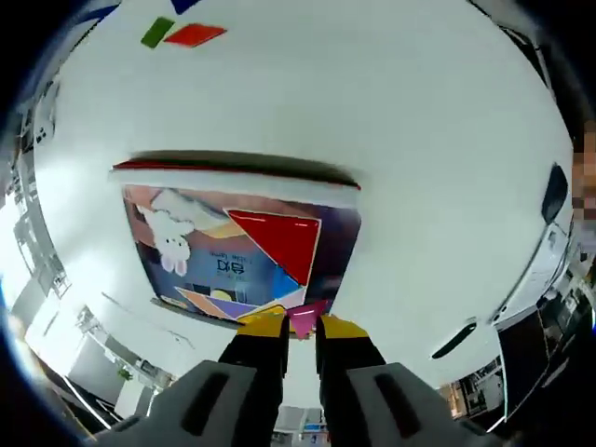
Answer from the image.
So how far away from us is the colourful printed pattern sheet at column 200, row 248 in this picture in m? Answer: 0.139
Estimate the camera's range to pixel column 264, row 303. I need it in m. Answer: 0.166
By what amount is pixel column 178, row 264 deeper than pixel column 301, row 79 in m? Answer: 0.048
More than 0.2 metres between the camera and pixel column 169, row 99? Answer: No
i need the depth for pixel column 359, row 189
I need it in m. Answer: 0.117
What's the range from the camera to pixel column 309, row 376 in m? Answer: 0.306
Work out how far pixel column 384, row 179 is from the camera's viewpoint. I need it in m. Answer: 0.129
